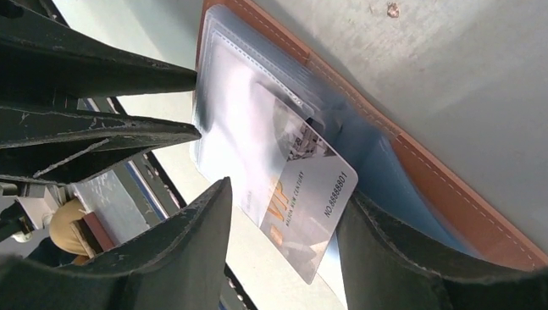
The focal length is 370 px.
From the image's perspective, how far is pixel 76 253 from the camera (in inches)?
33.64

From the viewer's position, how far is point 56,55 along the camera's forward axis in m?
0.15

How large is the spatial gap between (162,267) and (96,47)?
0.13m

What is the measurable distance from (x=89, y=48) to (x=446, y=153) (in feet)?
0.48

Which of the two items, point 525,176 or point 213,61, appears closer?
point 525,176

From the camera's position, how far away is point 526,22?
8.1cm

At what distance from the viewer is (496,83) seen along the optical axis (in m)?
0.09

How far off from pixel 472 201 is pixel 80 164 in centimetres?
17.8

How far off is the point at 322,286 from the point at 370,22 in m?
0.15

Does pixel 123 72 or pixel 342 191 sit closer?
pixel 342 191

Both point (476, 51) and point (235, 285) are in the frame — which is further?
point (235, 285)

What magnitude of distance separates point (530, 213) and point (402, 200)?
0.124ft

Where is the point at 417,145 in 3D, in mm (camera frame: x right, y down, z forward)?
(47, -3, 118)

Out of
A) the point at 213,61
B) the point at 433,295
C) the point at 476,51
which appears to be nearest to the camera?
the point at 433,295

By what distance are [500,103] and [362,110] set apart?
0.04 meters

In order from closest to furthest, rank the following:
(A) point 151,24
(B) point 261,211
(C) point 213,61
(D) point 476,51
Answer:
1. (D) point 476,51
2. (C) point 213,61
3. (B) point 261,211
4. (A) point 151,24

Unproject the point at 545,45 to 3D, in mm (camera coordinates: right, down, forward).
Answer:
(62, -25, 80)

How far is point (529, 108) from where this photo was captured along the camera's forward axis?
0.290 ft

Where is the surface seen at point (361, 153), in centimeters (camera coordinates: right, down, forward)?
(3.2, -0.1, 13.1)

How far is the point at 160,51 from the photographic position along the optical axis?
0.22 m

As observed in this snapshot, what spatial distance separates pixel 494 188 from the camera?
0.11m

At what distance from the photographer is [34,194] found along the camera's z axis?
0.20 m

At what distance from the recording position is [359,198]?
0.12 meters
